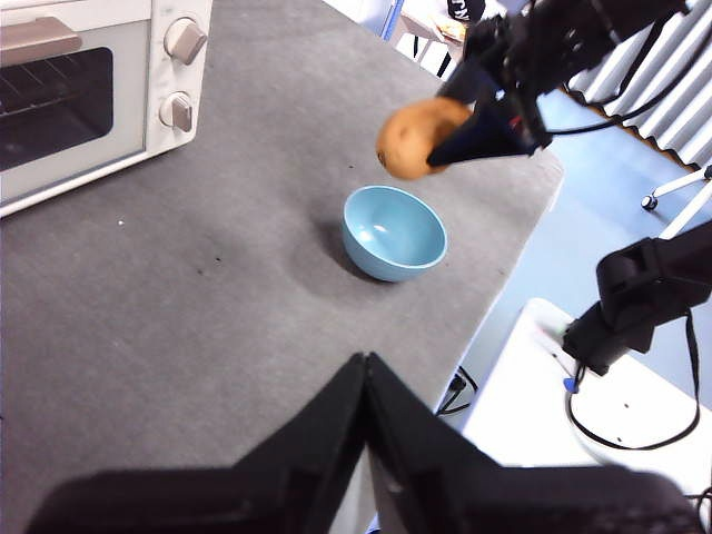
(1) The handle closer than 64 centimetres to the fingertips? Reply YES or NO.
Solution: YES.
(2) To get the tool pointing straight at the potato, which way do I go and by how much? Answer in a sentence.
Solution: Shift 4.3 centimetres right and 3.8 centimetres up.
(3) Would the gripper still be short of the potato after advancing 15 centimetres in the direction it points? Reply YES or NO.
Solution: YES.
